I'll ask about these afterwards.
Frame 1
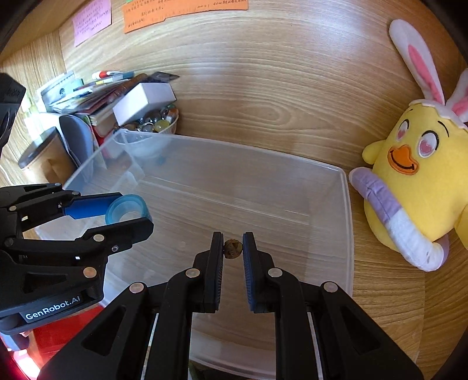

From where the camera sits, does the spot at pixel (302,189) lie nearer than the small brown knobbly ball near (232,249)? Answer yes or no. No.
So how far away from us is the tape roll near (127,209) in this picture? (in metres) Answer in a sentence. The range from the camera to the tape roll near (127,209) is 0.138 m.
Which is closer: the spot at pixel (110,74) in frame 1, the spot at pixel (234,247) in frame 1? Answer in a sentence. Of the spot at pixel (110,74) in frame 1 and the spot at pixel (234,247) in frame 1, the lower depth value goes to the spot at pixel (234,247) in frame 1.
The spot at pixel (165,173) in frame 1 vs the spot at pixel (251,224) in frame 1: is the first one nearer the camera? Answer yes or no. No.
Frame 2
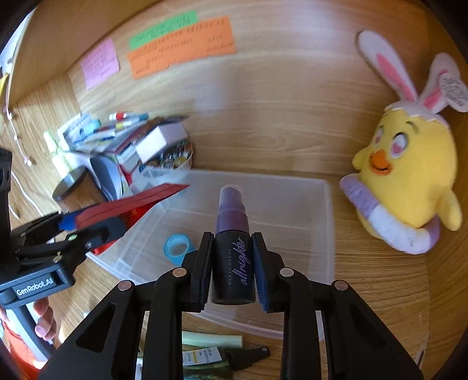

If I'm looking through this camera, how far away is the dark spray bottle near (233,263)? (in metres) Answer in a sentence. By my estimate, the dark spray bottle near (233,263) is 0.095 m from the camera.
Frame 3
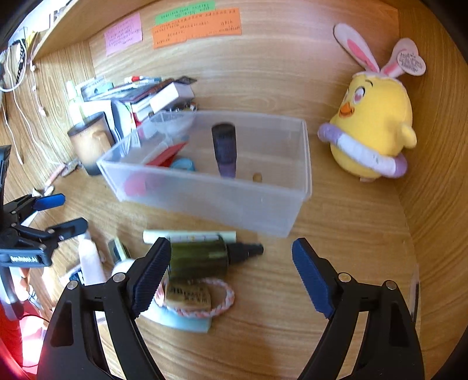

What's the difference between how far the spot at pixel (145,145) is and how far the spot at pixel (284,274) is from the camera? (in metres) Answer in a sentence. Depth-wise, the spot at pixel (145,145) exceeds the spot at pixel (284,274) by 0.117 m.
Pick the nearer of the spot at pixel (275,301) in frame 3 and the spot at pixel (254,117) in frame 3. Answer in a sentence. Of the spot at pixel (275,301) in frame 3 and the spot at pixel (254,117) in frame 3, the lower depth value goes to the spot at pixel (275,301) in frame 3.
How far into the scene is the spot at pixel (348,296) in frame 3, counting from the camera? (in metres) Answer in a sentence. The spot at pixel (348,296) in frame 3 appears at a camera distance of 0.055 m.
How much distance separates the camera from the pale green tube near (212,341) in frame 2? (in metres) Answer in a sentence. The pale green tube near (212,341) in frame 2 is at a depth of 0.136 m.
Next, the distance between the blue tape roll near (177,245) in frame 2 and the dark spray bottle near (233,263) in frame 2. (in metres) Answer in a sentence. Taking depth into account, the blue tape roll near (177,245) in frame 2 and the dark spray bottle near (233,263) in frame 2 are 0.151 m apart.
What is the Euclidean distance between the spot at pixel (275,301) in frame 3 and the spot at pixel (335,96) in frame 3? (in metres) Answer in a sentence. The distance from the spot at pixel (275,301) in frame 3 to the spot at pixel (335,96) in frame 3 is 0.363 m.
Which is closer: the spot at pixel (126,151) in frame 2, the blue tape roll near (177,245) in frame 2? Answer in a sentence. Between the spot at pixel (126,151) in frame 2 and the blue tape roll near (177,245) in frame 2, the one more in the foreground is the blue tape roll near (177,245) in frame 2.
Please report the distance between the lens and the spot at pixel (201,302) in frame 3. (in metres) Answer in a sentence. The camera sees the spot at pixel (201,302) in frame 3 at a depth of 0.132 m.
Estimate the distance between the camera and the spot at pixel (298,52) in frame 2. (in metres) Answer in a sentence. The spot at pixel (298,52) in frame 2 is at a depth of 0.177 m.
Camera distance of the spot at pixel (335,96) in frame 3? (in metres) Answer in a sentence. The z-distance from the camera to the spot at pixel (335,96) in frame 3 is 0.276 m.
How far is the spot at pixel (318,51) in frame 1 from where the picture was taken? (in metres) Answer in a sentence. The spot at pixel (318,51) in frame 1 sits 0.146 m from the camera.
